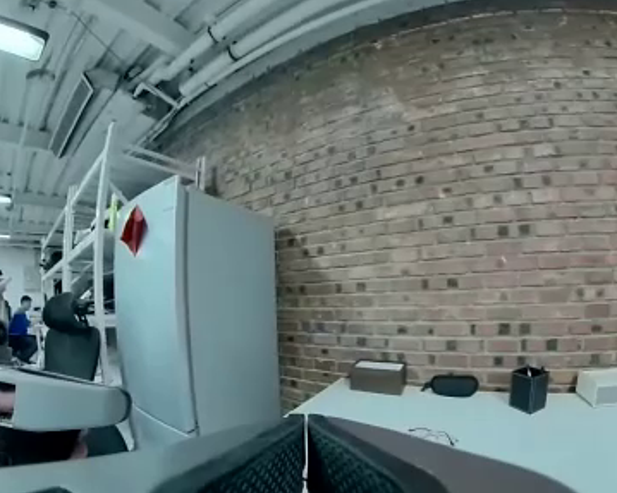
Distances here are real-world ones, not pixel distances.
How far apart, point to point, are pixel (169,377) and pixel (339,162)? roughly 112.1 centimeters
Tell me the distance between the camera and pixel (263,298). roughly 110.6 centimeters
I want to know how far pixel (449,363) is from the camera. roughly 84.0 centimeters
Any idea how far pixel (449,363) is from pixel (387,353)? roughly 24.6 centimeters
